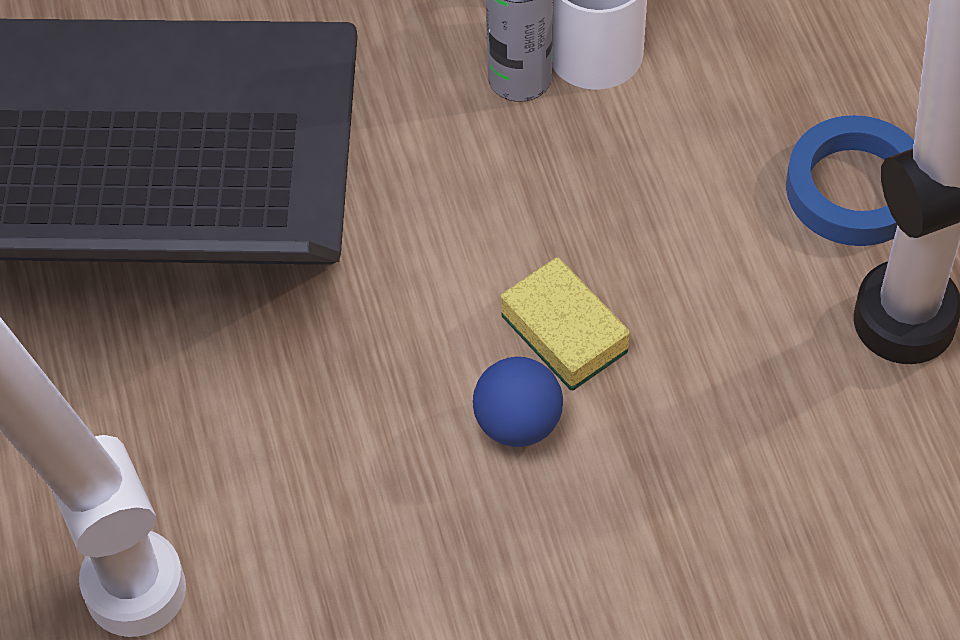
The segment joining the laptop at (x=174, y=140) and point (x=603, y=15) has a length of 0.36 m.
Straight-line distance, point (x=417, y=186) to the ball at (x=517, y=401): 0.26 m.
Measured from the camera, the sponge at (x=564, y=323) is 1.63 m away.
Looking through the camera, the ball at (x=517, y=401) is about 1.56 m away.
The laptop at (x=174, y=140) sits 1.76 m from the camera.
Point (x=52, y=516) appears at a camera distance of 1.59 m.
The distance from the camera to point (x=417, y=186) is 1.74 m.
